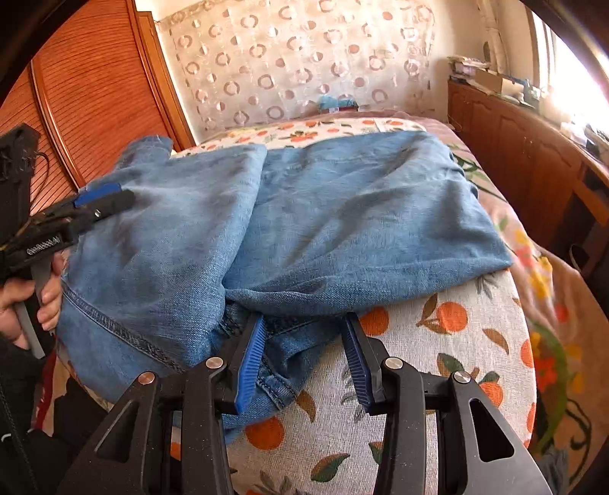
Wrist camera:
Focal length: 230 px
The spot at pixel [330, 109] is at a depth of 152 cm.
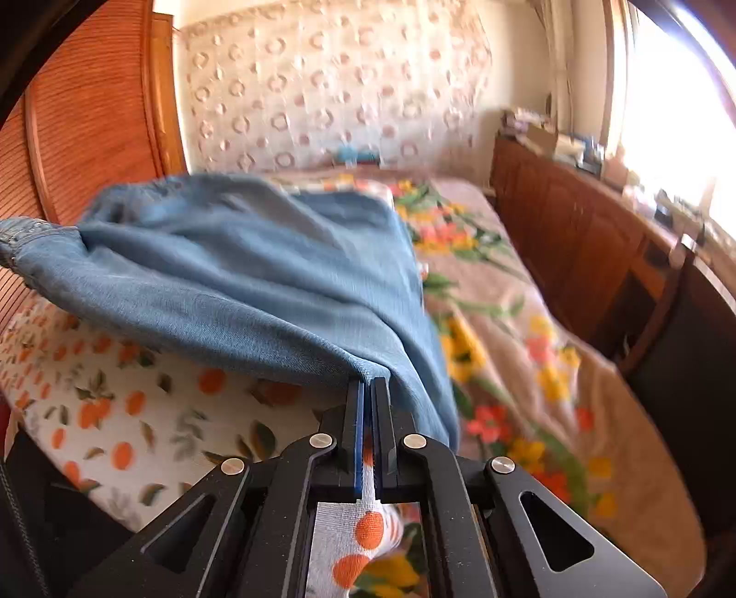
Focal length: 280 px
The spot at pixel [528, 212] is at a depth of 130 cm.
